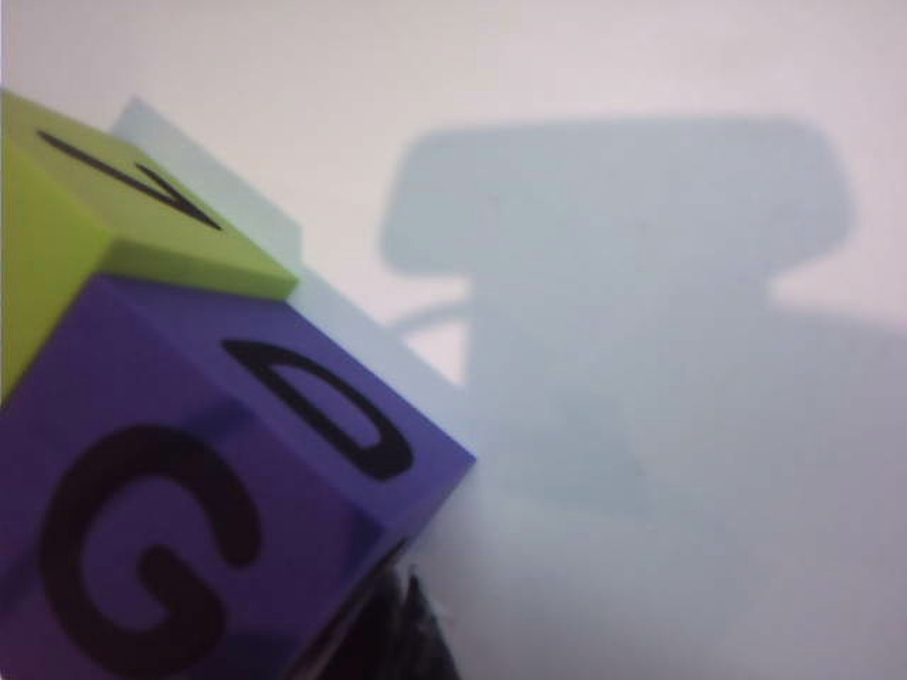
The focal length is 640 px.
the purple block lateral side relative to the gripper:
Left
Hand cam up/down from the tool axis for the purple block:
Up
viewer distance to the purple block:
3 in
